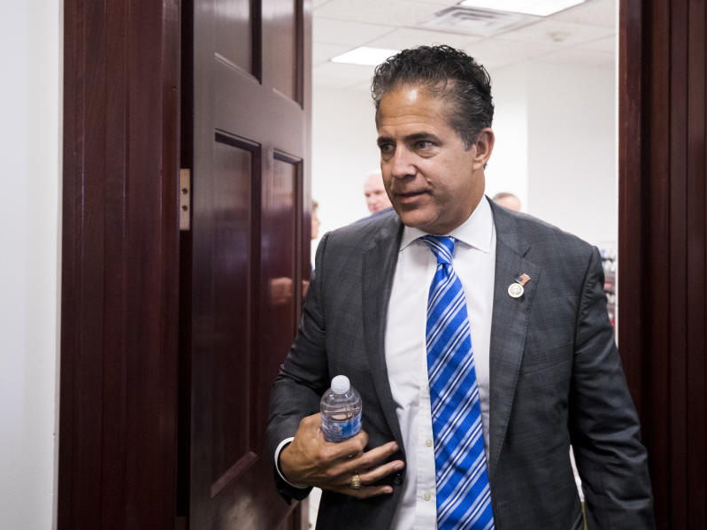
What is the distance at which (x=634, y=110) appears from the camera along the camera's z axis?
4.34 feet

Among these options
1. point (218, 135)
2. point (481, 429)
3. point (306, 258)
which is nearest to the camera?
point (481, 429)

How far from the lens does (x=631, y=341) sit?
134cm

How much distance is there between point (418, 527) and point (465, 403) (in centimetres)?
22

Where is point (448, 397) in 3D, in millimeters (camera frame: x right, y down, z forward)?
(161, 225, 1143)

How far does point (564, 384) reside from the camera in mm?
1160

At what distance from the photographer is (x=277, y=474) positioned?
1.22m

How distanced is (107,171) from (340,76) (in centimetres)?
575

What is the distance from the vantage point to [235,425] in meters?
1.56

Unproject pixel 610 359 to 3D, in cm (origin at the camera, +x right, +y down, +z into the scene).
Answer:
(45, 17, 117)

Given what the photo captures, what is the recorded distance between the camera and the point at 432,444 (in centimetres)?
114

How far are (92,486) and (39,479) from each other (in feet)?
0.30

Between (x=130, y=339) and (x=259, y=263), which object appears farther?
(x=259, y=263)

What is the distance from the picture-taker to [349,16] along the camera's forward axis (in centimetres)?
469

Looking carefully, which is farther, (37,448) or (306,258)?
(306,258)

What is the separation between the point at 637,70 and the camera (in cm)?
132

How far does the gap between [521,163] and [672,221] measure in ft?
16.1

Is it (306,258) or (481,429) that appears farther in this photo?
(306,258)

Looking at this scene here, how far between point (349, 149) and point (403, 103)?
20.6 ft

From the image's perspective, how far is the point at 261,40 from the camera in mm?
1629

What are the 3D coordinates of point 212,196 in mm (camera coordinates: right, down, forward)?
(-287, -139, 1394)

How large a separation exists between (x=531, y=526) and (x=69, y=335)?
0.85 m

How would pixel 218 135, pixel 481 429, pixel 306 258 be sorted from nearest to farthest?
1. pixel 481 429
2. pixel 218 135
3. pixel 306 258
